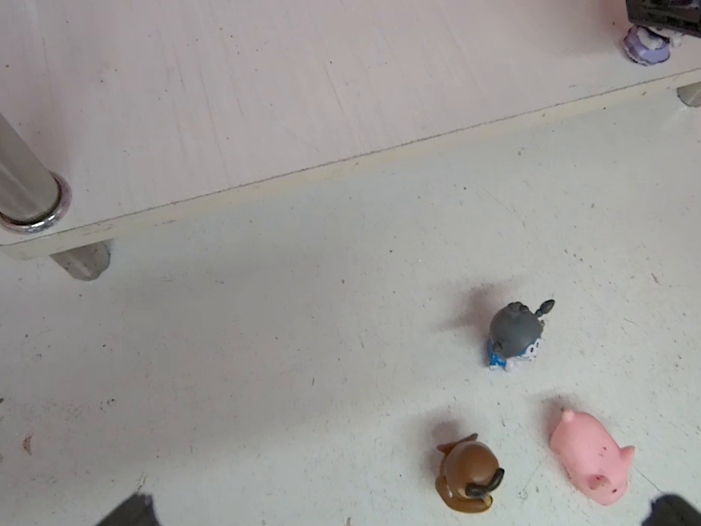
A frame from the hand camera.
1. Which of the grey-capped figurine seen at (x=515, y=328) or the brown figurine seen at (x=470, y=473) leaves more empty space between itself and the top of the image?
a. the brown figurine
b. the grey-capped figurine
a
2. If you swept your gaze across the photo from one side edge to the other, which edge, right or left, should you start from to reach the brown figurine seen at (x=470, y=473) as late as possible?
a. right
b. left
b
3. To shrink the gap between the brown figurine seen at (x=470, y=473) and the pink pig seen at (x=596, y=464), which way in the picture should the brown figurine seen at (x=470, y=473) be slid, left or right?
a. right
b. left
a
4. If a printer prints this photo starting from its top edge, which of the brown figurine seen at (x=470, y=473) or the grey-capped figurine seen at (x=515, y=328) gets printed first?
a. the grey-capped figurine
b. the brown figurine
a
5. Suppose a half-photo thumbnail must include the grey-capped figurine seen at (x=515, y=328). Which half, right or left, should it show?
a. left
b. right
b
